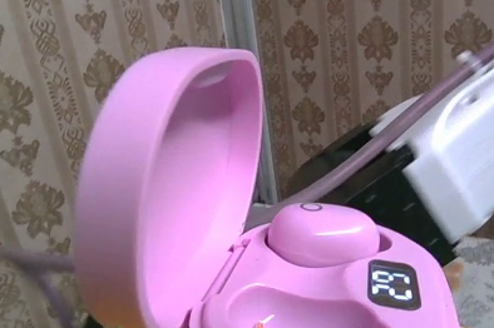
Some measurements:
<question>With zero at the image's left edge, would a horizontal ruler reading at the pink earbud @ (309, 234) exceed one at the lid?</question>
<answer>Yes.</answer>
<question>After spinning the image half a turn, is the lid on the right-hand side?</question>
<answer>Yes.</answer>
